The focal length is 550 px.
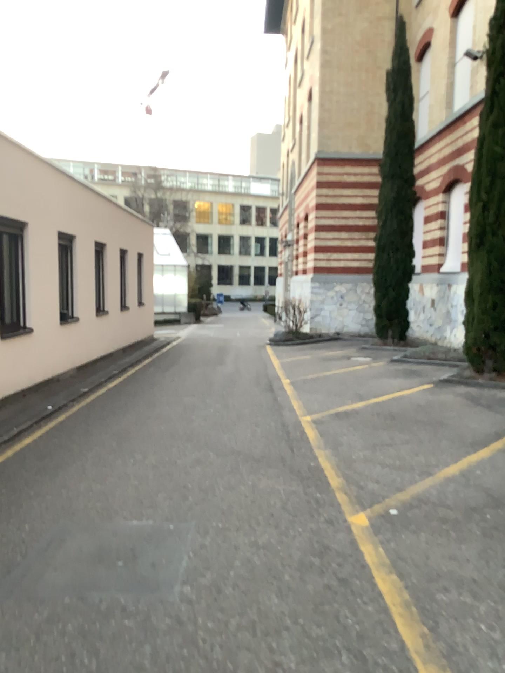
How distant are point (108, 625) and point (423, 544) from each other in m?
2.01

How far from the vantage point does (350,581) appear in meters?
3.12

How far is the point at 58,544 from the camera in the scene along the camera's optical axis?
142 inches

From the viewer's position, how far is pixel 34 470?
4.86m

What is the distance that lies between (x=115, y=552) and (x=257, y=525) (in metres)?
0.99

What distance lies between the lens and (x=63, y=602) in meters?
2.92

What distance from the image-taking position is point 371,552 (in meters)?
3.45

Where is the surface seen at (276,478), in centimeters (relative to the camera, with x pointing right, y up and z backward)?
(21, -129, -476)

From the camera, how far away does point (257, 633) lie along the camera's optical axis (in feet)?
8.78

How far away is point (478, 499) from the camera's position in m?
4.25

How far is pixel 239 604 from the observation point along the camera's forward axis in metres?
2.91

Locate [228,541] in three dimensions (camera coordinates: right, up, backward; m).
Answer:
(-0.15, -1.41, -3.64)

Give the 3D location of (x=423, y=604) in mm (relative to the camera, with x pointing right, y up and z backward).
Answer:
(899, -1440, -2879)

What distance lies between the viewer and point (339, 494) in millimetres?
4359
